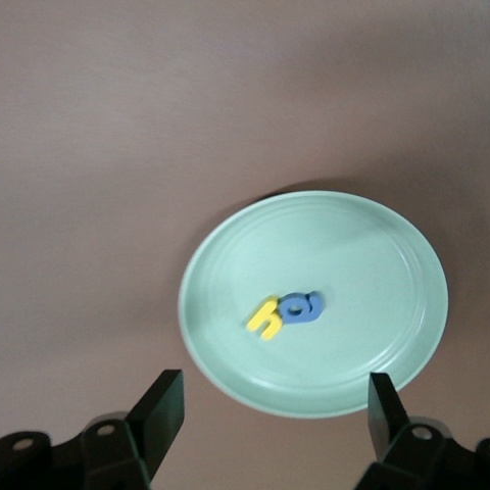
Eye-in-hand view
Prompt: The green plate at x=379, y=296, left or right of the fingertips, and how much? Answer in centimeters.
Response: Roughly 7.2 centimeters right for the green plate at x=379, y=296.

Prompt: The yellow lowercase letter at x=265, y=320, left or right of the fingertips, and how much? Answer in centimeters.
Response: Roughly 1.8 centimeters left for the yellow lowercase letter at x=265, y=320.

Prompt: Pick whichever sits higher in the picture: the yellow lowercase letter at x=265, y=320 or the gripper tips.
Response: The yellow lowercase letter at x=265, y=320 is higher in the picture.

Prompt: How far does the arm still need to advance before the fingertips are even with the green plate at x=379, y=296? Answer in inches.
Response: I'd say 5.9 inches.

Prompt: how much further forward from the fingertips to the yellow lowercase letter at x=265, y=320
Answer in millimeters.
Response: Around 153 millimeters forward.

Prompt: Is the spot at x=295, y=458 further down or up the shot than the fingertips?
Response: The spot at x=295, y=458 is further down in the shot.

